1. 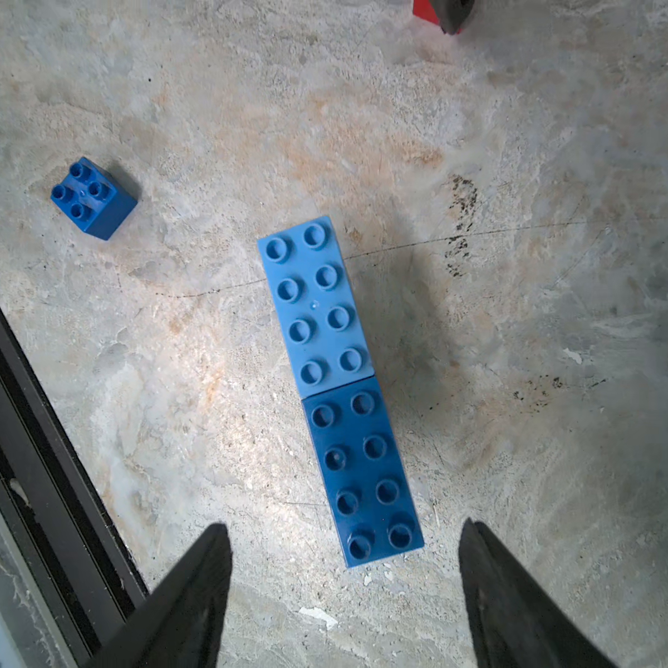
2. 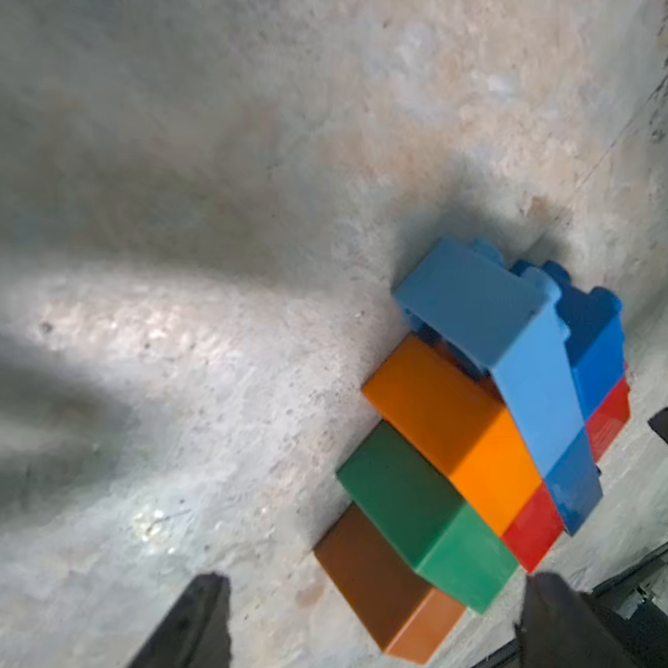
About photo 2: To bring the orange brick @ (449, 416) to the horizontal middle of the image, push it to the left.
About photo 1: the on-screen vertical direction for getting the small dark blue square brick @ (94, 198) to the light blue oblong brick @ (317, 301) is down
